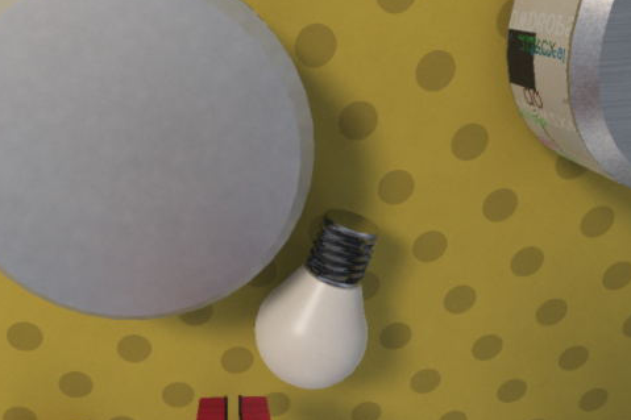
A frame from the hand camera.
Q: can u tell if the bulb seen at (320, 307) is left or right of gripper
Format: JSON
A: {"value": "right"}
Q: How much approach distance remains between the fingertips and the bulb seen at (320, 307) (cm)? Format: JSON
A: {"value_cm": 1.1}
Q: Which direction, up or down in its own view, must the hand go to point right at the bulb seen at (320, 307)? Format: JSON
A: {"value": "up"}
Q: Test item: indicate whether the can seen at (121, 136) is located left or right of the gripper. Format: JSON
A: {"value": "left"}
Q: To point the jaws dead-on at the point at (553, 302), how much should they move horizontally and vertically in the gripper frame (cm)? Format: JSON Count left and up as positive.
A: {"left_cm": -11.1, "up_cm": 0.2}
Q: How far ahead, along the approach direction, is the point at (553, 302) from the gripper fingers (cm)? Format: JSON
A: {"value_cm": 4.4}
